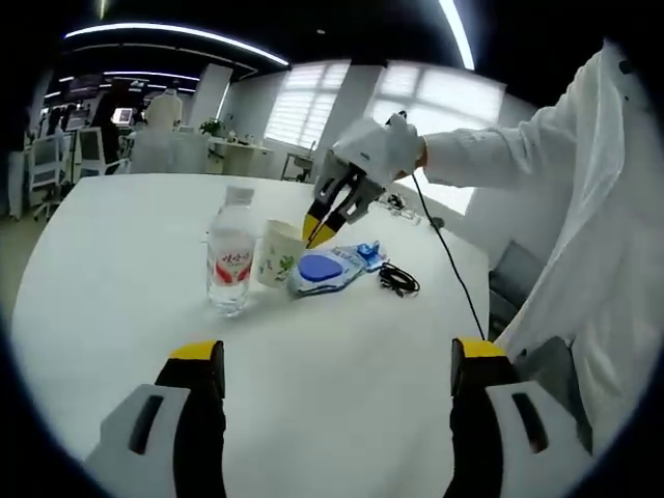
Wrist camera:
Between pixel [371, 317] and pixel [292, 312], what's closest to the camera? It looks like pixel [292, 312] is nearer.
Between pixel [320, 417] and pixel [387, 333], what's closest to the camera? It looks like pixel [320, 417] is nearer.
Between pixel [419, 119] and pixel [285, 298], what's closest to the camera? It looks like pixel [285, 298] is nearer.
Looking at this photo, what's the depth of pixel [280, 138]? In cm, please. About 381.0 centimeters.
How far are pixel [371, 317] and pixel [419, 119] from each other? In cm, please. About 270.9 centimeters.
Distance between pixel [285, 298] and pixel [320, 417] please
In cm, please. ~20.4 centimeters
